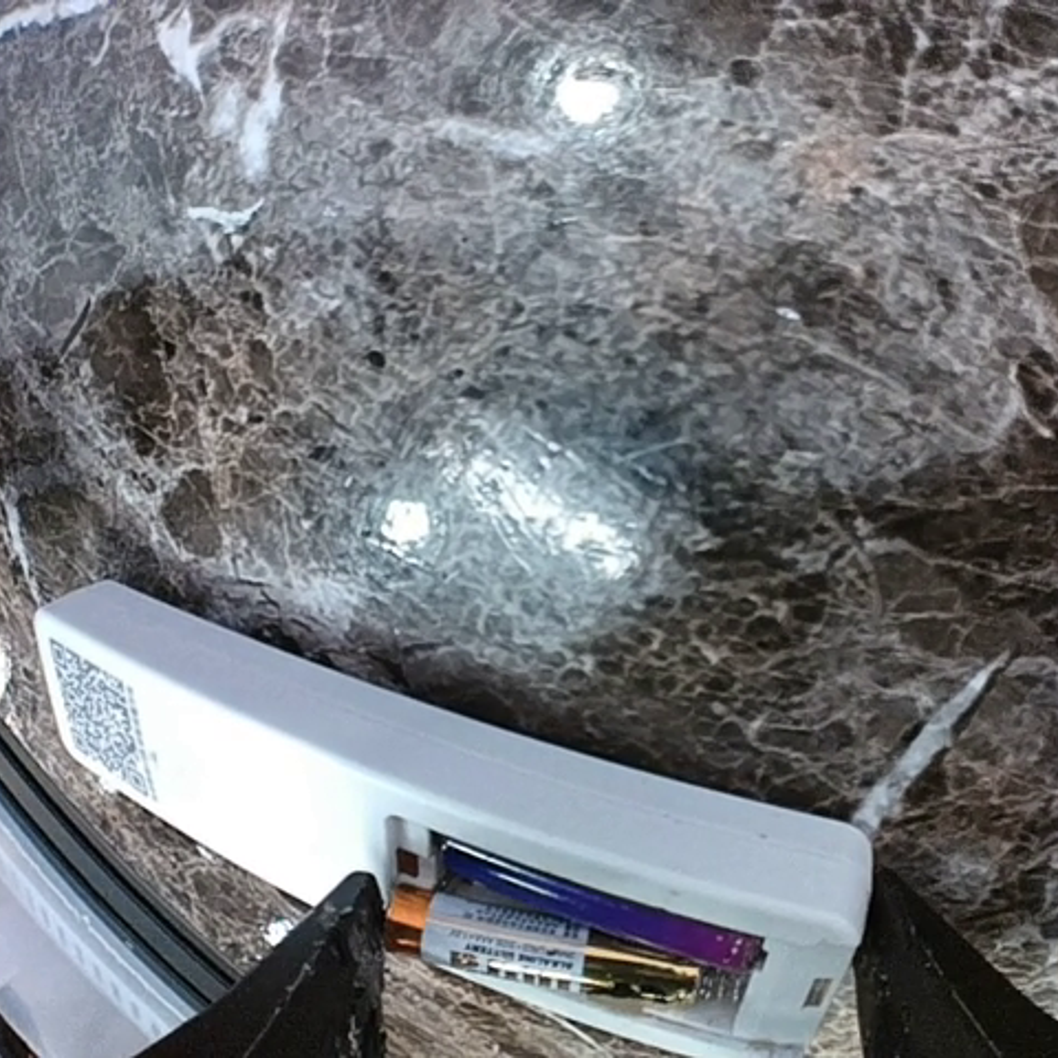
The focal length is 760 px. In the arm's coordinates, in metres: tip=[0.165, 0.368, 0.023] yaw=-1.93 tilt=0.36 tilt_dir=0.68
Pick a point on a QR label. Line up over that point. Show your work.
QR label: at (100, 710)
Spot straight below the gripper: (619, 914)
Gap right in the image ≈ -0.095 m
Gap up in the image ≈ 0.016 m
Image right, in the arm's axes = (cos(yaw), sin(yaw)) = (cos(-1.93), sin(-1.93)) = (-0.352, -0.936)
Image up, in the arm's axes = (-sin(yaw), cos(yaw)) = (0.936, -0.352)
Move = gap right · image right + gap up · image up = -0.095 · (-0.352, -0.936) + 0.016 · (0.936, -0.352) = (0.048, 0.083) m
Goal = tip + move = (0.165, 0.368) + (0.048, 0.083) = (0.213, 0.451) m
Distance to move = √(0.048² + 0.083²) = 0.096 m
Already lined up (within 0.02 m)? 0.096 ≥ 0.02, so no
